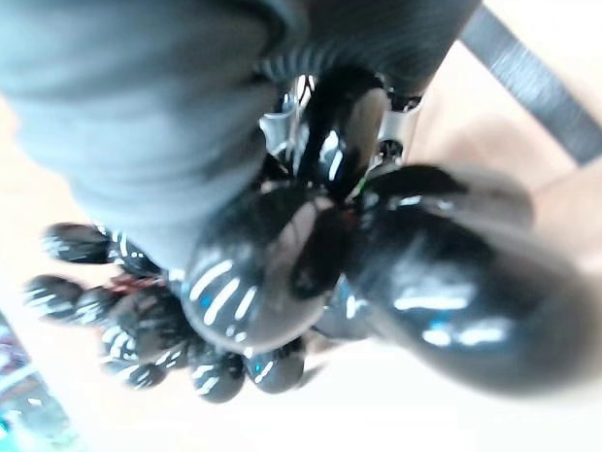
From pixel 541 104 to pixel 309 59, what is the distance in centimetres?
16.4

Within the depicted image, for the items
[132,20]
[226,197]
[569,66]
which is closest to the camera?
[132,20]

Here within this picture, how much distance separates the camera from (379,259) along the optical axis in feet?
0.214

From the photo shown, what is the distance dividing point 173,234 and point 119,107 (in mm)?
28

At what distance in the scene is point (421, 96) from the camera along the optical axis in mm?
104

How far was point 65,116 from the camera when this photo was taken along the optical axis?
46 mm

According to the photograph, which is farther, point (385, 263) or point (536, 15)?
point (536, 15)

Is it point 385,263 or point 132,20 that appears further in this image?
point 385,263

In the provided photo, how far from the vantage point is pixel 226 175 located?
61 mm

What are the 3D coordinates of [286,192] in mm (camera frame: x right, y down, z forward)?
(-3, -7, 67)

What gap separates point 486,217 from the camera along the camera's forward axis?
68 mm

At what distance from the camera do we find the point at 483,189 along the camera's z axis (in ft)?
0.243

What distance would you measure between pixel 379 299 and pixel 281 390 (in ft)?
0.283

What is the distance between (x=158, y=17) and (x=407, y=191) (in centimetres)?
5.6

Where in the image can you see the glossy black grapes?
(244, 276)

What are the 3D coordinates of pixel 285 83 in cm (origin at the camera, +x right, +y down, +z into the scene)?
(-0.3, -3.0, 6.6)

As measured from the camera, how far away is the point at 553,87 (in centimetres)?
16.7

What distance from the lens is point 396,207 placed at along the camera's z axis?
69mm
